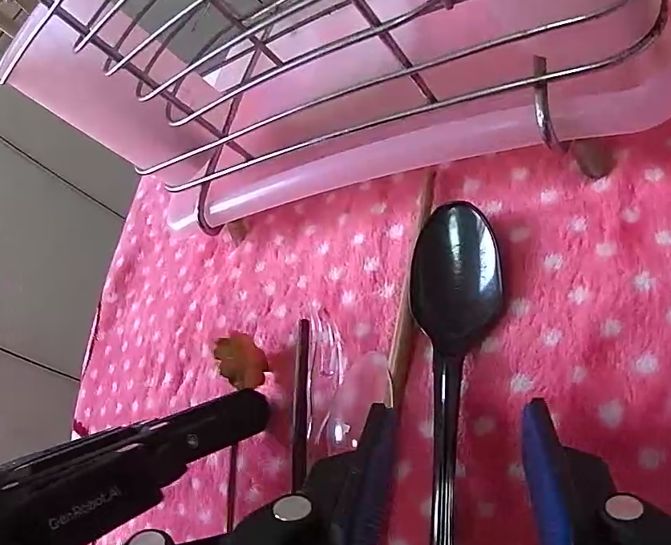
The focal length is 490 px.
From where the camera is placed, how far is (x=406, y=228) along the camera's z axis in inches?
8.05

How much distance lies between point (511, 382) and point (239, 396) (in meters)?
0.11

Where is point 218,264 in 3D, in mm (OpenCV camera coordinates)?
(-68, -5, 281)

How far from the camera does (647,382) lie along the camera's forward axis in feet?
0.40

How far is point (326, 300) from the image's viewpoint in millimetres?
215

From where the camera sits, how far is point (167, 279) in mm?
308

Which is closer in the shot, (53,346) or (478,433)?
(478,433)

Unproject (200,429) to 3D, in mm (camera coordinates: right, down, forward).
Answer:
(-53, 57, 175)

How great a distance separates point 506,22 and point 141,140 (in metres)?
0.18

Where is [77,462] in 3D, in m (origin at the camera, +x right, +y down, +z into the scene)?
(-0.083, 0.056, 0.130)

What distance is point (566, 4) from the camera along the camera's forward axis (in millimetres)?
116

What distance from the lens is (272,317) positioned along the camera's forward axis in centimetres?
23.3

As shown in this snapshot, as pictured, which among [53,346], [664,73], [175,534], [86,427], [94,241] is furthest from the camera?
[94,241]

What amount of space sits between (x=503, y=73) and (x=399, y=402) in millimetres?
122

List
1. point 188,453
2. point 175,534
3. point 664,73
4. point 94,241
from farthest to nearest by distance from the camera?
point 94,241 → point 175,534 → point 188,453 → point 664,73

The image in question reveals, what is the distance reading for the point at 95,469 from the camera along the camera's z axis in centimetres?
11.9

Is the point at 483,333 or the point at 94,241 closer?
the point at 483,333

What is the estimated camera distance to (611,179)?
0.510 feet

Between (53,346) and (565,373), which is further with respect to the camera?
(53,346)

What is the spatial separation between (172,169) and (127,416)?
0.15 meters

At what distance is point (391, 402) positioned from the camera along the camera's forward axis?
16.8cm

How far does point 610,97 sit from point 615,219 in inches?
1.70

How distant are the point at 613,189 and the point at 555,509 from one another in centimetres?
12.3
